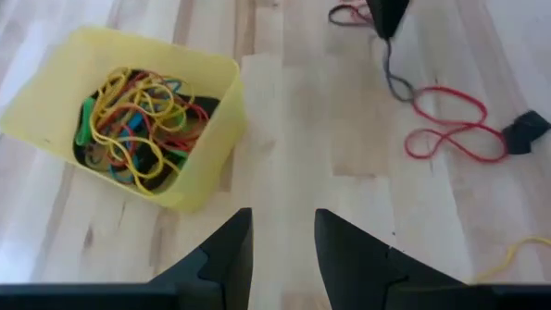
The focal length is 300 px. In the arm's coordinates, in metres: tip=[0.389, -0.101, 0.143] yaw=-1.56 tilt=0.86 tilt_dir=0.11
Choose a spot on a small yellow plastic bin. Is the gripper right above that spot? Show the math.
Small yellow plastic bin: at (39, 119)
Spot straight below the gripper: (292, 279)
Gap right in the picture ≈ -0.249 m
Gap up in the picture ≈ 0.159 m
Picture right, in the arm's axes = (cos(yaw), sin(yaw)) = (cos(-1.56), sin(-1.56)) = (0.011, -1.000)
Picture up, in the arm's axes = (-sin(yaw), cos(yaw)) = (1.000, 0.011)
Move = gap right * picture right + gap up * picture up = -0.249 * (0.011, -1.000) + 0.159 * (1.000, 0.011) = (0.156, 0.251) m
Goal = tip + move = (0.389, -0.101) + (0.156, 0.251) = (0.545, 0.150) m
Distance to move = sqrt(0.156^2 + 0.251^2) = 0.296 m
Lined up (within 0.02 m)? 0.296 >= 0.02, so no
